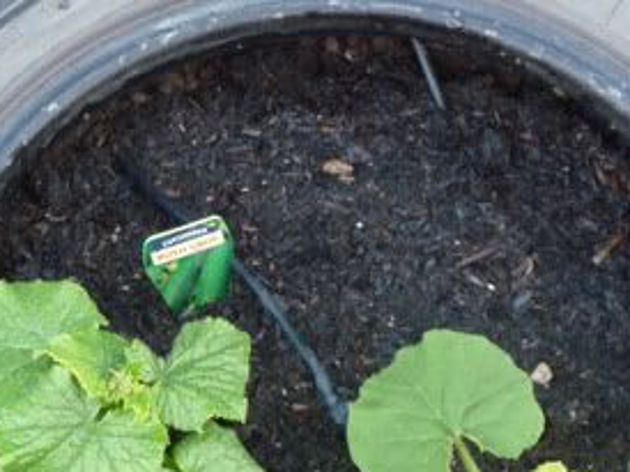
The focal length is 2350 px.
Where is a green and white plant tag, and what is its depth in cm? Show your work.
Position in the image: (191, 263)
Opposite edges: (162, 298), (224, 219)
Span in pixels = sqrt((224 - 162)^2 + (298 - 219)^2) = 100 px
True span ≈ 5.1 cm
Distance = focal length * true span / span in pixels = 2350 * 5.1 / 100 = 119.8 cm
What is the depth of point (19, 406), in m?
1.124
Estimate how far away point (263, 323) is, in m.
1.256
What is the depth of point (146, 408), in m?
1.135
